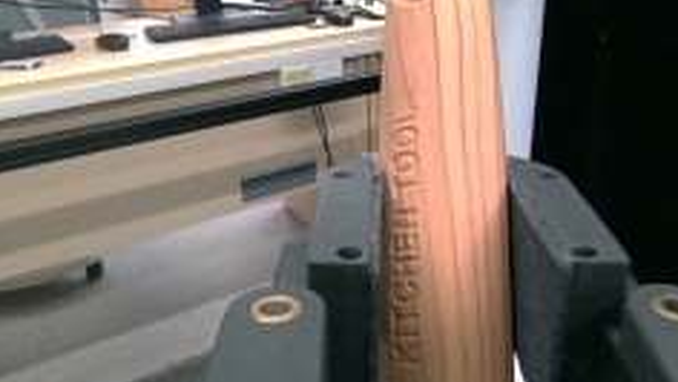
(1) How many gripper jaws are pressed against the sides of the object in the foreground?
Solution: Two jaws are holding it, one on each side.
(2) How far does the camera sit from the point at (607, 291) in meters?
Solution: approx. 0.07 m
(3) What's the distance from my viewpoint to the wooden kitchen tool handle at (440, 188) in meters?
Solution: approx. 0.09 m
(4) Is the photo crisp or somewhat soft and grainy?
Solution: The photo looks somewhat soft and grainy.
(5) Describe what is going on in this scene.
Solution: A dark gripper holds an upright piece of wood with lettering pressed into it. Behind it is an office-like space with a pale desk carrying computer equipment, above a grey floor.
